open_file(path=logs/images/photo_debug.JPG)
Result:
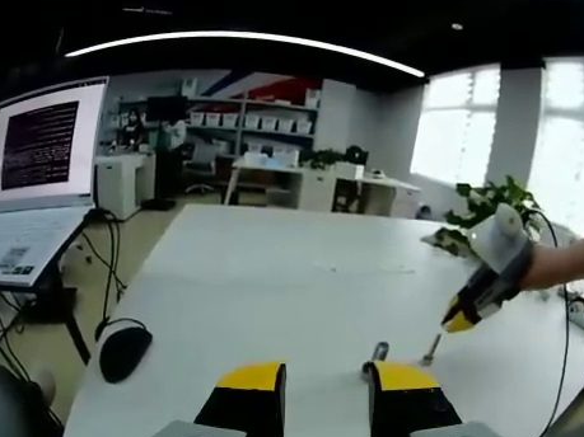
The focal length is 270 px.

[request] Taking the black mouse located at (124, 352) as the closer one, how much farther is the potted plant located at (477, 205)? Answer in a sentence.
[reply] It's 62.2 cm deeper.
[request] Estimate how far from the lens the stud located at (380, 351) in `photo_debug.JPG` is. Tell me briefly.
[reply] Somewhere near 31.7 cm.
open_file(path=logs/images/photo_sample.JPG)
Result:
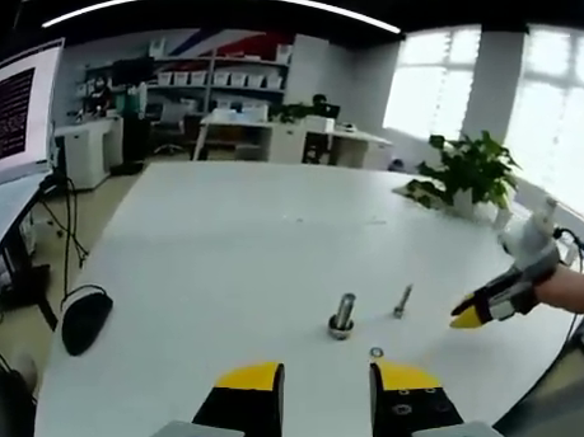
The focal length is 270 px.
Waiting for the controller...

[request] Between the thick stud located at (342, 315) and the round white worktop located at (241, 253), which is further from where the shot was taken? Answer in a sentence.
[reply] The round white worktop is more distant.
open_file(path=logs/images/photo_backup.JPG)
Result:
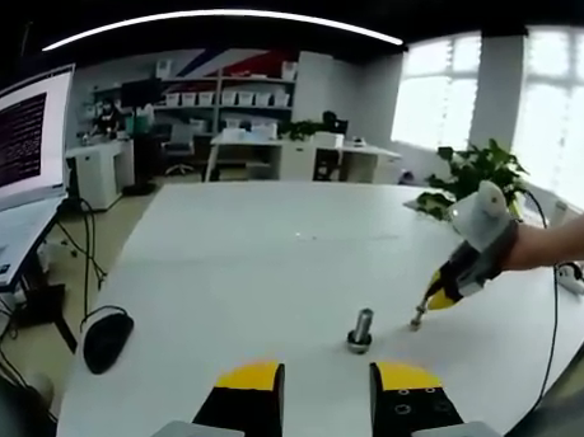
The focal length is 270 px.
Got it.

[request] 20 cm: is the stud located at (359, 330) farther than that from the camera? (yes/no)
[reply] Yes.
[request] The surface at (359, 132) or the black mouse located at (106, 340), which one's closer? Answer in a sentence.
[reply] The nearer one is the black mouse located at (106, 340).
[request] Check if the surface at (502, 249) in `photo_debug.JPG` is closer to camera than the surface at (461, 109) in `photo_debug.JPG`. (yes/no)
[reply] Yes.
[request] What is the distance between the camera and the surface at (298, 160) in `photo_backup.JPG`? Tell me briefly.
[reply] Estimated at 313.7 cm.
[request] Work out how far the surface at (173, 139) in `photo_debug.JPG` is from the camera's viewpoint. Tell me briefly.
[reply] 364.0 cm, roughly.
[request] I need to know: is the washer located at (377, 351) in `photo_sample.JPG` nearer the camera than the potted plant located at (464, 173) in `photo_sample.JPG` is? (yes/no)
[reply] Yes.
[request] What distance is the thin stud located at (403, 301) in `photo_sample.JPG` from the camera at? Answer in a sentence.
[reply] Its depth is about 37.8 cm.
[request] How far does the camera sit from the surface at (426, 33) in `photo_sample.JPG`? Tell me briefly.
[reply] Approximately 309.6 cm.
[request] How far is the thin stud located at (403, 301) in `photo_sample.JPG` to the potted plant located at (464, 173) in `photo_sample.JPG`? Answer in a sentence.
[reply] The distance is about 70.1 cm.
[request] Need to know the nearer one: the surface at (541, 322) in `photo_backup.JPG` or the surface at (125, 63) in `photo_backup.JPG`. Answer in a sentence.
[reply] That's the surface at (541, 322) in `photo_backup.JPG`.
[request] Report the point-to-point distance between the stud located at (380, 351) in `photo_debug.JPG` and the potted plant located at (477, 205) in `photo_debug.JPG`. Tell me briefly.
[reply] About 91.0 cm.
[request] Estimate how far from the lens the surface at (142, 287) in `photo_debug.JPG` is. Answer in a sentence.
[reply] It's roughly 49.6 cm from the lens.
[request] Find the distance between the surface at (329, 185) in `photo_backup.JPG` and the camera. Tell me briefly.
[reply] Around 123.5 cm.
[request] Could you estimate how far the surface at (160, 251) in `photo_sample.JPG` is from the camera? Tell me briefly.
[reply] Depth: 48.2 cm.
